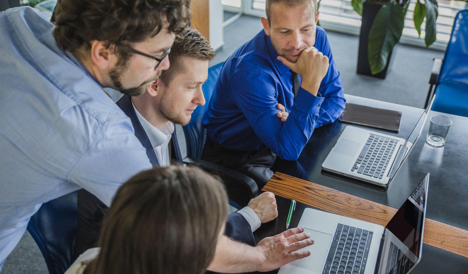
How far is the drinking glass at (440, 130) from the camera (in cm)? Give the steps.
Edges: (442, 115), (436, 146)
True span parallel to the image plane: about 13.7 cm
Span in pixels = sqrt((442 - 436)^2 + (146 - 115)^2) = 32 px
Focal length: about 390 px
Depth = focal length * true span / span in pixels = 390 * 13.7 / 32 = 167.0 cm
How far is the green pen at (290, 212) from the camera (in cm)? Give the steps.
Edges: (294, 199), (287, 229)
True span parallel to the image plane: about 10.4 cm
Span in pixels = sqrt((294 - 287)^2 + (229 - 199)^2) = 31 px
Depth = focal length * true span / span in pixels = 390 * 10.4 / 31 = 130.8 cm
